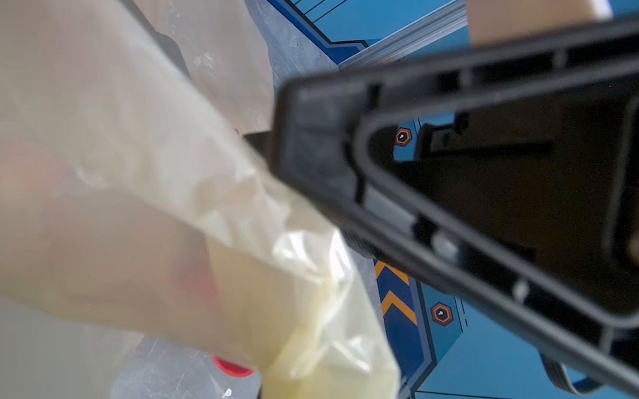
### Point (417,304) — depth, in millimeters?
About 762 millimeters

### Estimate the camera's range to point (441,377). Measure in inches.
About 28.8 inches

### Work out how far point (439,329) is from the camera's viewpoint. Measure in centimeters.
About 73.9 centimeters

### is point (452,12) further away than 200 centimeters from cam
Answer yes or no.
No

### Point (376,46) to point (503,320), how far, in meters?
About 0.865 meters

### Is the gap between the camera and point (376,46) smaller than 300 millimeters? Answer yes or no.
No

